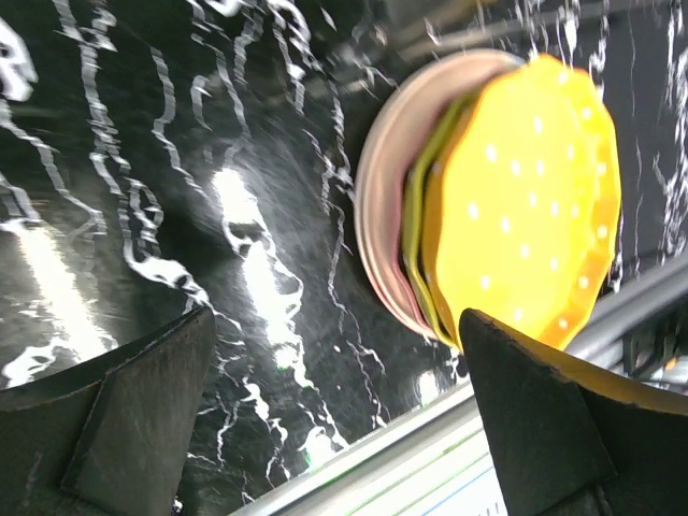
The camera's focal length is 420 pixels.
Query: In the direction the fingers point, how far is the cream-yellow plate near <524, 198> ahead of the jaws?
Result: About 122 mm
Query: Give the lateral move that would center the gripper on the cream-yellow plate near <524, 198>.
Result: Right by 115 mm
